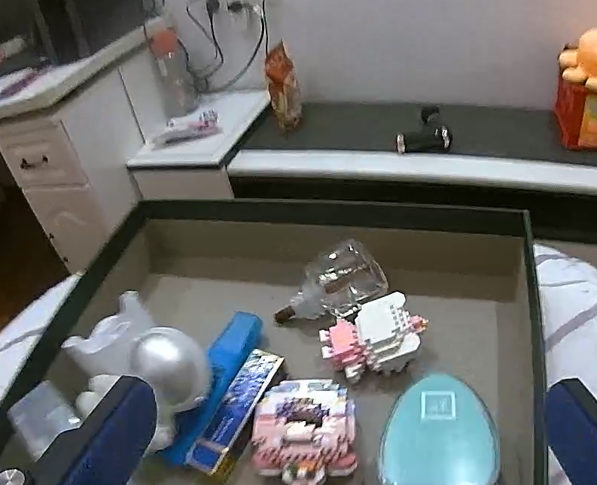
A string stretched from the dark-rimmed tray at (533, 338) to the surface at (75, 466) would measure 20.2 centimetres.
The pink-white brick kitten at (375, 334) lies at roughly 24.3 centimetres from the camera.
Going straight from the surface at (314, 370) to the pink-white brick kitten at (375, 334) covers 4.6 centimetres.
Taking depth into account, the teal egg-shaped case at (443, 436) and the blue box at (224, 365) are 12.9 centimetres apart.
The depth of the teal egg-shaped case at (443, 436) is 18.4 centimetres.
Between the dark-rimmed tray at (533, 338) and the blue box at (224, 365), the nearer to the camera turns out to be the dark-rimmed tray.
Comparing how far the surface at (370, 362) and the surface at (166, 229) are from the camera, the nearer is the surface at (370, 362).
